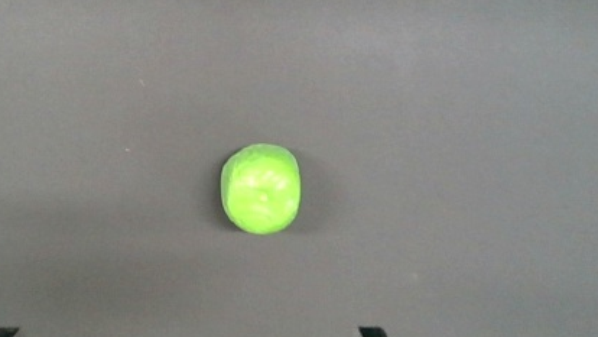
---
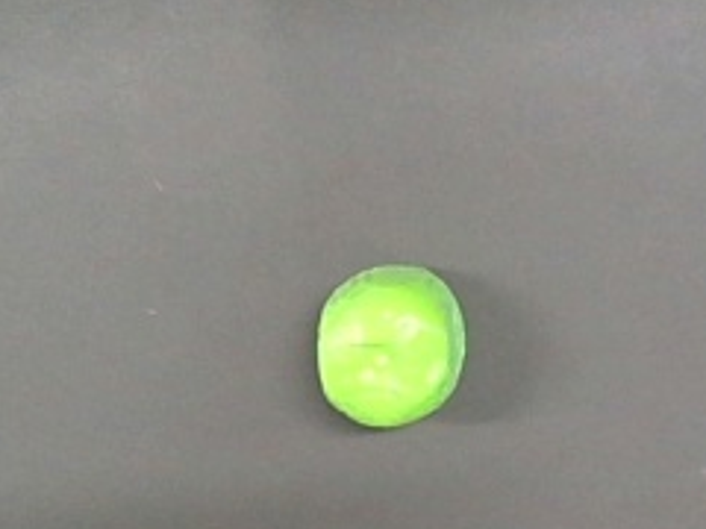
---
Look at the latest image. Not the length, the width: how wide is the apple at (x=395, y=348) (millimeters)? approximately 69 mm
